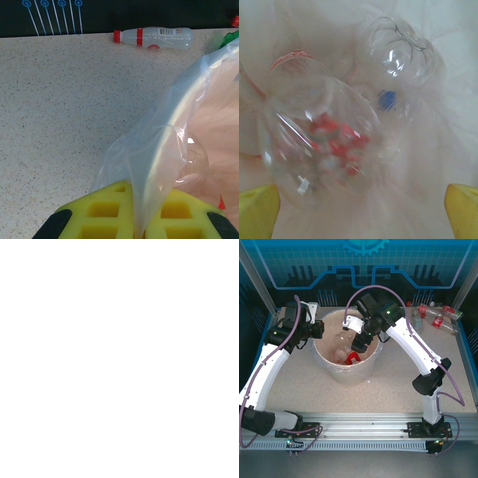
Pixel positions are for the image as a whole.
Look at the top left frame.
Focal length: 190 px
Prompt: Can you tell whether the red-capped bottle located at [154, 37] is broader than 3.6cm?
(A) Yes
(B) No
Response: A

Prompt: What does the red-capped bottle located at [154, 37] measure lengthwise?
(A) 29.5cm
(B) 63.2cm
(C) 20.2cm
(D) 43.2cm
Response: C

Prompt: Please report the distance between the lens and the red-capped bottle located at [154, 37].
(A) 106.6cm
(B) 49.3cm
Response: B

